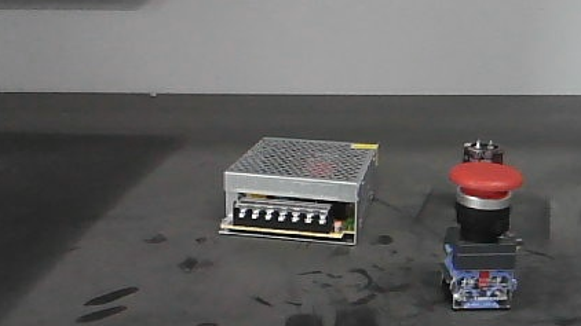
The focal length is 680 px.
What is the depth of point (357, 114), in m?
0.840
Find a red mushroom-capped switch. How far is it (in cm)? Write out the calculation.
Position in the image: (481, 179)
Edges: (449, 176), (521, 184)
Span in the image = √((521 − 449)² + (184 − 176)²) = 72 px
Physical span ≈ 3.8 cm
Depth = focal length × physical span / span in the image = 680 × 3.8 / 72 = 35.9 cm
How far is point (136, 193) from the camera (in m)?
0.551
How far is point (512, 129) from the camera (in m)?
0.780
